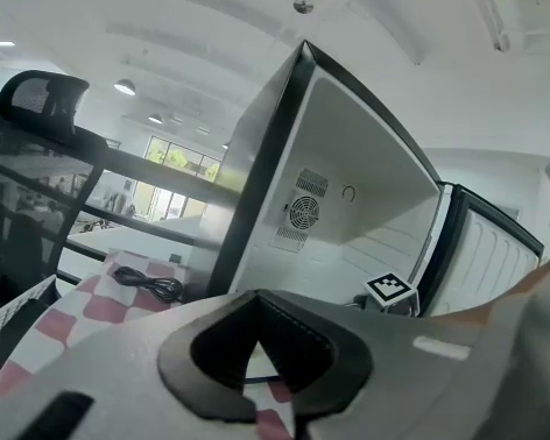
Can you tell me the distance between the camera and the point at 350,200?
498mm

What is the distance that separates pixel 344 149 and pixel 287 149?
0.192 metres

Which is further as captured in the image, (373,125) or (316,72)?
(373,125)

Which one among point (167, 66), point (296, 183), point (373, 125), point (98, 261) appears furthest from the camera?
point (167, 66)

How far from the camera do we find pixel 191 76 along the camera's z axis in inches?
118.39

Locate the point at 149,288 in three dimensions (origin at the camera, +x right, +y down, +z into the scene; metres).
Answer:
(-0.308, 0.178, 0.364)

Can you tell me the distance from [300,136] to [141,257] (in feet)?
1.883

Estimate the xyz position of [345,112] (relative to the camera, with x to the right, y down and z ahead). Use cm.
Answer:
(9.5, -13.7, 20.1)

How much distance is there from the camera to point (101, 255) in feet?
1.644

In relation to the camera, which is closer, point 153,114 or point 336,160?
point 336,160

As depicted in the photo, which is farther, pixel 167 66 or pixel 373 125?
pixel 167 66

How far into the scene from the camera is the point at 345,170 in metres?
0.403

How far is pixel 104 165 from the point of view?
1.066 feet

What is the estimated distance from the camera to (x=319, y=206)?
458 millimetres

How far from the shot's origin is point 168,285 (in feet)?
1.280

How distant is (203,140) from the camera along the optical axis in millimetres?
4428

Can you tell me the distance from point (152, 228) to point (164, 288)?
0.316m

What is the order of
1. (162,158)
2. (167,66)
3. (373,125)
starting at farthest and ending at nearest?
1. (162,158)
2. (167,66)
3. (373,125)

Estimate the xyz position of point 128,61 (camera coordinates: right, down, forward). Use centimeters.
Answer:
(-326.2, -368.2, 228.1)

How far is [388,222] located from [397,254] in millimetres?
83

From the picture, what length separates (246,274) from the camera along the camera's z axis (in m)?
0.425

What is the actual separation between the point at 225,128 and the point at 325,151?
5154mm
